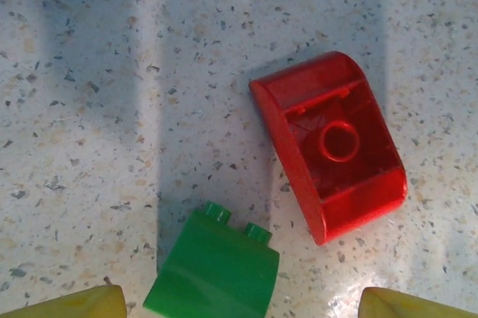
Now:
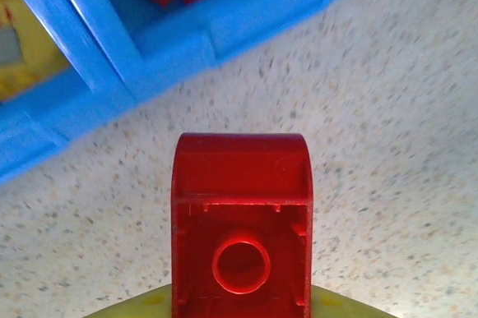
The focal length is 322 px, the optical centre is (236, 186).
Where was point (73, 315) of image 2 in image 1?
[74, 234]
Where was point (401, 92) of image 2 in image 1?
out of view
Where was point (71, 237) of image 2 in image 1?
[64, 113]
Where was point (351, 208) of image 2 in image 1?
[467, 75]
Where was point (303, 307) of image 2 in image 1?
on the gripper
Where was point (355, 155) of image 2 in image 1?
[470, 4]
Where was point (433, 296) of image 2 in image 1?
out of view
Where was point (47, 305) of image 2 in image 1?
[28, 220]
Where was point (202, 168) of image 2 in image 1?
moved
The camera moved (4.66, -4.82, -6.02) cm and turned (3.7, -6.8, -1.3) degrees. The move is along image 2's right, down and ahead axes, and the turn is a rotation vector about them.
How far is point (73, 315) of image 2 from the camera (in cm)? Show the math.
Match in image 1: (74, 234)
Lens distortion: small
Corrected for the turn = (74, 234) rotated by (-3.7, 6.8, 1.3) degrees = (117, 249)
Shift in y = 249 − 315 = -66 px
Pixels from centre = 249 − 186 = 63 px
Depth = (focal length × move down − pixels from centre × move ahead) / shift = (322 × (-4.82) − 63 × (-6.02)) / (-66) = (-1552.04 − (-379.26)) / (-66) = -1172.78 / (-66) = 17.8 cm
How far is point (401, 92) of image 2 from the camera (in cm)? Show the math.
Match in image 1: out of view, so can't triangulate
Depth ≈ 19.1 cm
